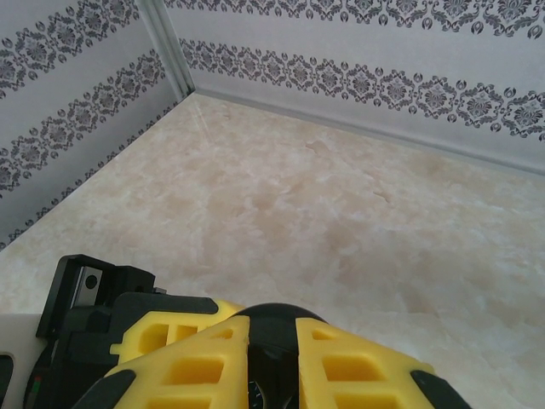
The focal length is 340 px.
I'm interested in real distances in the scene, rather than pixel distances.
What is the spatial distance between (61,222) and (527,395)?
2.229ft

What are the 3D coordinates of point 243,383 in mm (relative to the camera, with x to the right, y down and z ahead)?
(-6, 35, 66)

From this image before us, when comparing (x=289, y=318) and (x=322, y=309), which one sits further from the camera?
(x=322, y=309)

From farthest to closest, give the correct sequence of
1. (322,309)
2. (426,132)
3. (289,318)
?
1. (426,132)
2. (322,309)
3. (289,318)

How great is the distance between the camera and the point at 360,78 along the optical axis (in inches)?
21.74

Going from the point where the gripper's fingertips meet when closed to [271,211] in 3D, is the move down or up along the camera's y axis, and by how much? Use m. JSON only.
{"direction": "up", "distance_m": 0.030}

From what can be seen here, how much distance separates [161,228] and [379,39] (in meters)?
0.436

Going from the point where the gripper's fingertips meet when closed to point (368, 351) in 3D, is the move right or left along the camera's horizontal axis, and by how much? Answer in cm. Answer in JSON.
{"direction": "right", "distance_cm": 2.0}

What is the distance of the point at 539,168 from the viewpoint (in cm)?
47.8

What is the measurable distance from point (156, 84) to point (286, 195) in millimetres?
469

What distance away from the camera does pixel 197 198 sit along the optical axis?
556mm

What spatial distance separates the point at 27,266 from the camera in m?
0.529

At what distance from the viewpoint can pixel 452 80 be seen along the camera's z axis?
1.540 feet

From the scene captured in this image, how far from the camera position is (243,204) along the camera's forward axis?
529mm

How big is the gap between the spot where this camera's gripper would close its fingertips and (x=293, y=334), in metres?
0.006

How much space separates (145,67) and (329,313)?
65.8 centimetres

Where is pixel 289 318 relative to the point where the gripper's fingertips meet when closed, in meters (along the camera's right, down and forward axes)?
(0.004, -0.002, 0.009)

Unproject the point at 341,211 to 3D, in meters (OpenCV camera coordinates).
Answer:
(0.099, 0.005, 0.487)

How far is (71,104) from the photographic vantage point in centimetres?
64.1

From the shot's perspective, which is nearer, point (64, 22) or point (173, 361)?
point (173, 361)

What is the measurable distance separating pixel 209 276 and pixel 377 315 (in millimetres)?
221

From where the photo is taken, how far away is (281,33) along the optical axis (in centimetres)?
57.8

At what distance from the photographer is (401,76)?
1.668 feet

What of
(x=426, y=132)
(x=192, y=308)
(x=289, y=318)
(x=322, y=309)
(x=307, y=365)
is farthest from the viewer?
(x=426, y=132)

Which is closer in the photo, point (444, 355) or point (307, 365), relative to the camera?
point (307, 365)

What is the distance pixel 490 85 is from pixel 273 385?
0.507 metres

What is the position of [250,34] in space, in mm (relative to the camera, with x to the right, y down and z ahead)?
(-41, -322, 617)
